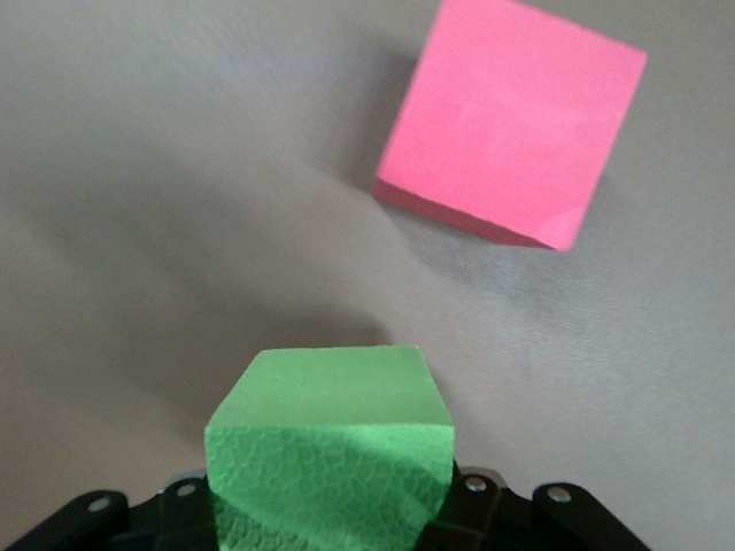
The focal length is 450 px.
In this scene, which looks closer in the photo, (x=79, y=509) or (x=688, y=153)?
(x=79, y=509)

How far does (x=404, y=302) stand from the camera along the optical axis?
0.189 meters

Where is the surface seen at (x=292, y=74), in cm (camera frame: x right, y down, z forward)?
(-3.2, -8.3, 18.1)

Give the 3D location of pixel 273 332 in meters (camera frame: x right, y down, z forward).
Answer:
(-0.041, 0.023, 0.189)

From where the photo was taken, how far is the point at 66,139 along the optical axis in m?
0.181

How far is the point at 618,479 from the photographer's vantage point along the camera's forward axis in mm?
196

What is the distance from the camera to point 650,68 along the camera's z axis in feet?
0.601

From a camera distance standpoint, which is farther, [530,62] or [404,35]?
[404,35]

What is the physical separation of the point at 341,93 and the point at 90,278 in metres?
0.130

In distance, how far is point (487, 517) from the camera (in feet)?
0.325

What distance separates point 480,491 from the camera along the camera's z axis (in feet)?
0.359

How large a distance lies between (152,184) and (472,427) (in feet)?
0.560

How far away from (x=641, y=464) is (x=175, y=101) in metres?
0.254

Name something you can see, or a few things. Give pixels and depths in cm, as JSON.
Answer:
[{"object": "green block", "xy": [333, 448], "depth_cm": 11.0}, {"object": "loose red block", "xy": [511, 126], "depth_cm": 12.4}]

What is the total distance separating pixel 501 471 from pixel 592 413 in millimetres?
47

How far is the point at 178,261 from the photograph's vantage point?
0.609ft

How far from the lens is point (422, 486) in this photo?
0.111 m
